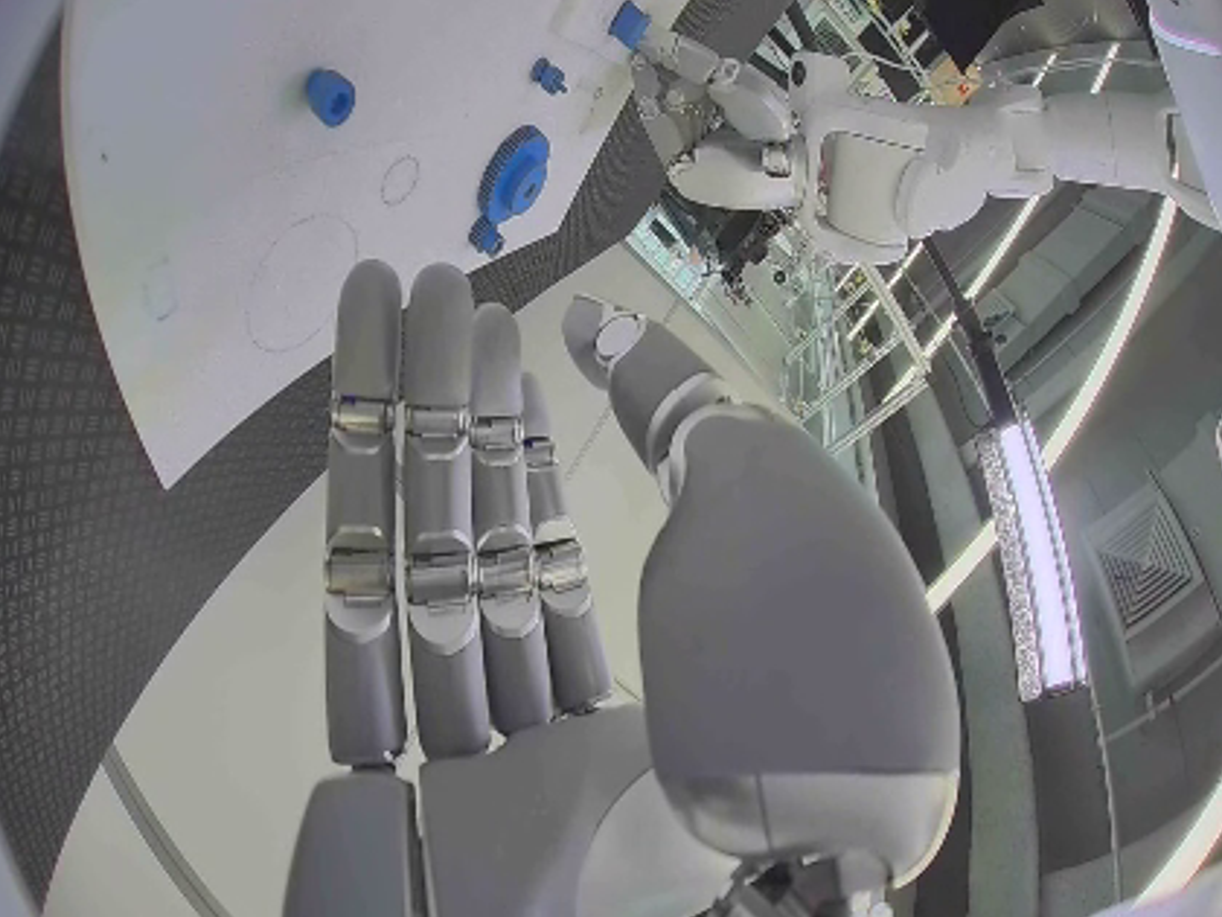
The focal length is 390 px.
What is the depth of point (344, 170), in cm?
12.6
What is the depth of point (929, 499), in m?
2.406
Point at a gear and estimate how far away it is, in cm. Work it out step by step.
Position in the image: (507, 170)
Endpoints: (475, 246), (540, 133)
Size in the image = sqrt((540 - 475)^2 + (246 - 133)^2) = 130 px
Actual size: about 8.1 cm
Distance from the camera = focal length * actual size / size in the image = 390 * 8.1 / 130 = 24.3 cm
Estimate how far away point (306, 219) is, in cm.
12.4
